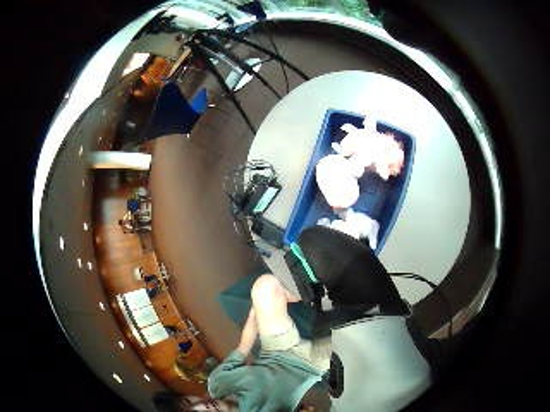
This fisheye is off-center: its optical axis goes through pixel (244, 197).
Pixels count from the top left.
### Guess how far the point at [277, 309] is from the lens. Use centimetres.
38.9 centimetres, roughly.

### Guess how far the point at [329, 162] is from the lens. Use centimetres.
28.4 centimetres, roughly.

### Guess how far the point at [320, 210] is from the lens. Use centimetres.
39.2 centimetres, roughly.

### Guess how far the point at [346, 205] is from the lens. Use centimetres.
28.1 centimetres, roughly.

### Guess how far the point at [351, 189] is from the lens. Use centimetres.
26.5 centimetres, roughly.

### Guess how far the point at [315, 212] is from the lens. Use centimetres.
40.1 centimetres, roughly.

